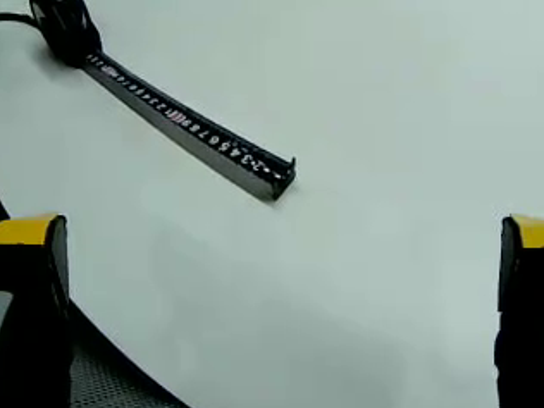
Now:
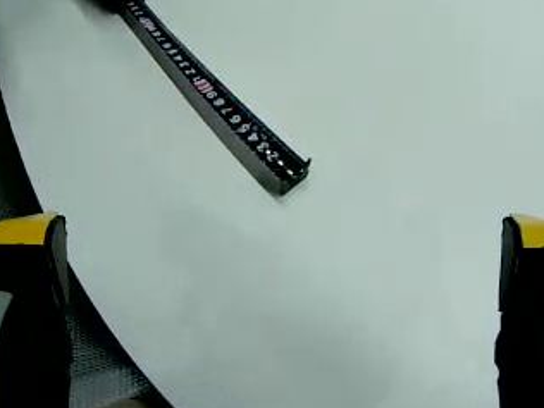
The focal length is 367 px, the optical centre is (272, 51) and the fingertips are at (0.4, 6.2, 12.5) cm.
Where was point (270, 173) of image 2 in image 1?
[259, 181]
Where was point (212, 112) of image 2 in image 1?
[190, 138]
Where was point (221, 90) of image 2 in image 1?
[194, 117]
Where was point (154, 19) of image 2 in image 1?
[115, 66]
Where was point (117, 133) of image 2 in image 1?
[102, 177]
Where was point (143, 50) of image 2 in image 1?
[111, 97]
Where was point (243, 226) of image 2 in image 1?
[236, 238]
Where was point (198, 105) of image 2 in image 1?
[175, 135]
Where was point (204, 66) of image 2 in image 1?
[172, 99]
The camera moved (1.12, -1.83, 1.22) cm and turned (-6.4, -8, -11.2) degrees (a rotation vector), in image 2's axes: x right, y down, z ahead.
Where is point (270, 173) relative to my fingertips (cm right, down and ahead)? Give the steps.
Match in image 1: (259, 181)
Lens distortion: small
With the camera's turn undone = (259, 181) rotated by (6.4, 8, 11.2) degrees = (289, 137)
Shift in y = 137 - 173 = -36 px
Pixels from centre = 137 - 51 = 86 px
Depth = (focal length * move down - pixels from centre * move ahead) / shift = (367 * (-1.83) - 86 * 1.22) / (-36) = (-671.61 - 104.92) / (-36) = -776.53 / (-36) = 21.6 cm
Right of the camera ≈ -0.1 cm
Down from the camera ≈ 7.5 cm
Offset = (right, down, depth) - fingertips = (-0.1, 7.5, 21.6) - (0.4, 6.2, 12.5) = (-0.5, 1.3, 9.1) cm
Would the fingertips close on that exact spot? no
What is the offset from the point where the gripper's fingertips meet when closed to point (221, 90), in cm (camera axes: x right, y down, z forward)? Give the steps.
Match in image 1: (194, 117)
Lens distortion: small
With the camera's turn undone = (194, 117) rotated by (6.4, 8, 11.2) degrees = (240, 64)
Shift in y = 64 - 90 = -26 px
Pixels from centre = 64 - 51 = 13 px
Depth = (focal length * move down - pixels from centre * move ahead) / shift = (367 * (-1.83) - 13 * 1.22) / (-26) = (-671.61 - 15.86) / (-26) = -687.47 / (-26) = 26.4 cm
Right of the camera = (x - centre x) * depth / focal length = (221 - 272) * 26.4 / 367 = -3.7 cm
Down from the camera = (y - centre y) * depth / focal length = (90 - 51) * 26.4 / 367 = 2.8 cm
Offset = (right, down, depth) - fingertips = (-3.7, 2.8, 26.4) - (0.4, 6.2, 12.5) = (-4.1, -3.4, 13.9) cm
Would the fingertips close on that exact spot? no
